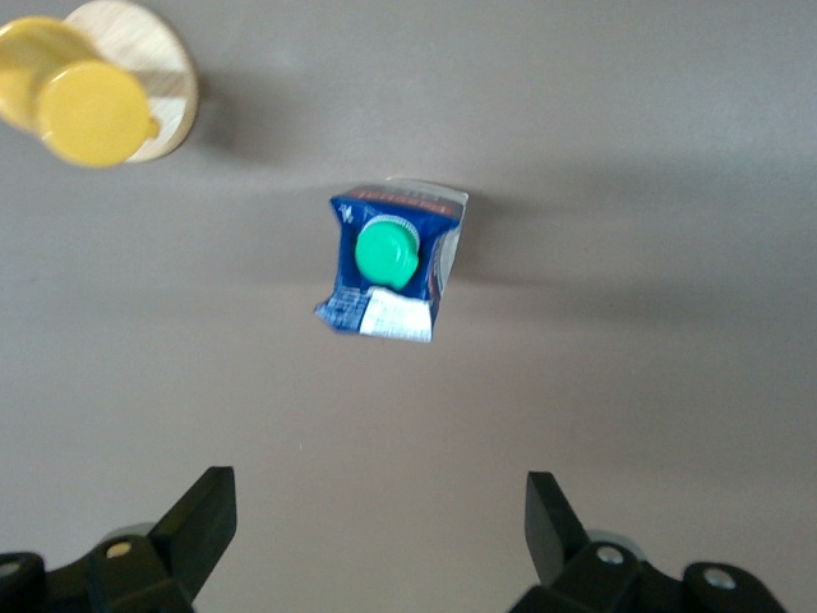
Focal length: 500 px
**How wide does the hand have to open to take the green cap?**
~3.2 cm

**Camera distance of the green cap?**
~25.1 cm

